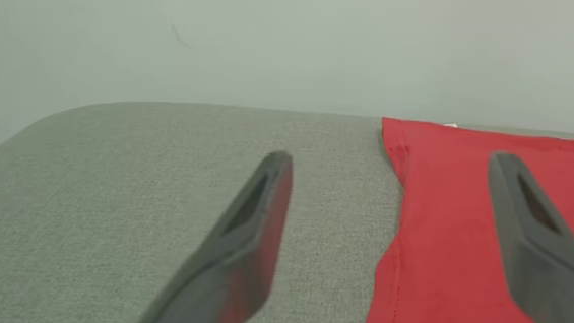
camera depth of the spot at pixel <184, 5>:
624 mm
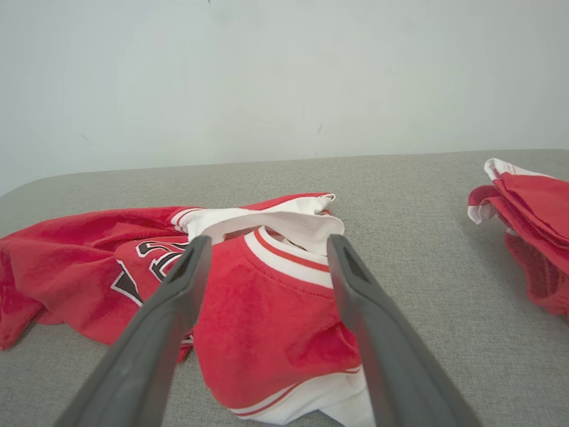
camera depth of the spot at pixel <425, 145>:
570 mm
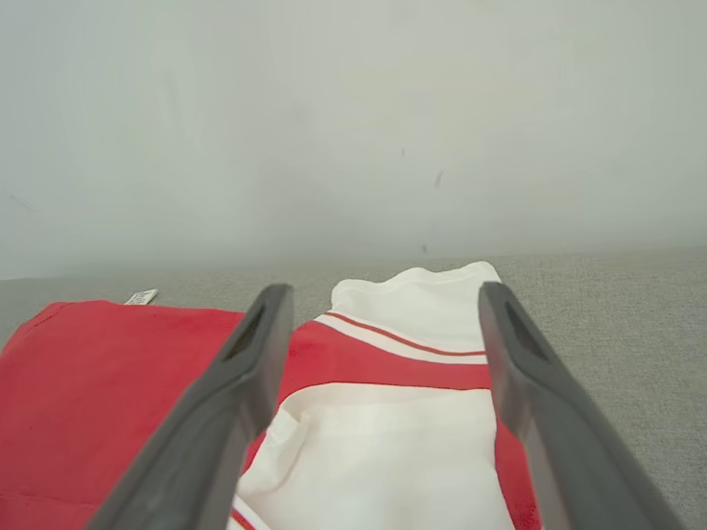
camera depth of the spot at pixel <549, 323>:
285 mm
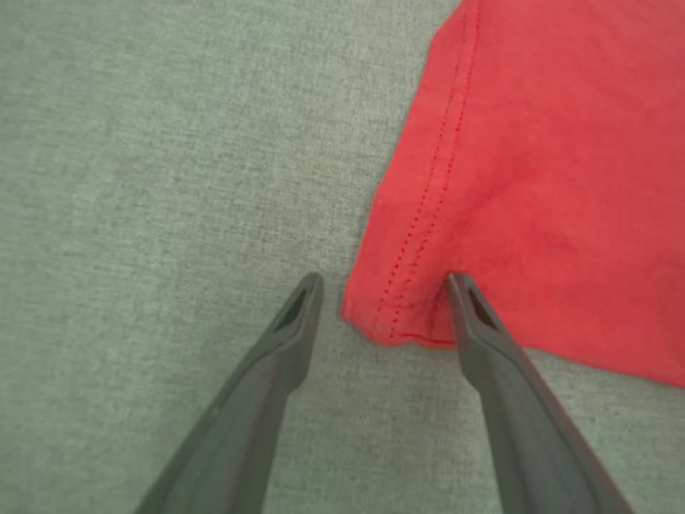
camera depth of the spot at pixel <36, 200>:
102 mm
